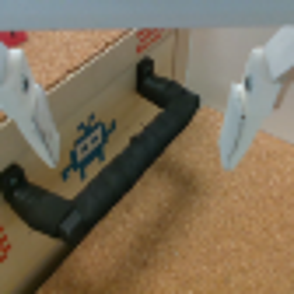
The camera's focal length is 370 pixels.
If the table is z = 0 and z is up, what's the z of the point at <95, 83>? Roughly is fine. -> 19 centimeters
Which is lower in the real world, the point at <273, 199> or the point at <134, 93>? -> the point at <273, 199>
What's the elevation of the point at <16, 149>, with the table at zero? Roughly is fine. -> 18 centimeters
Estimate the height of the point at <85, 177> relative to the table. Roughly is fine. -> 7 centimeters
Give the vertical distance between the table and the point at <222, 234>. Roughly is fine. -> 0 centimeters
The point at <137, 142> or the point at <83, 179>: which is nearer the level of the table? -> the point at <83, 179>
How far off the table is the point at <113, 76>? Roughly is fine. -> 18 centimeters
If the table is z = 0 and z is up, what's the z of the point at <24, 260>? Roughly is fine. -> 4 centimeters
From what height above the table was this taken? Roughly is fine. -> 41 centimeters
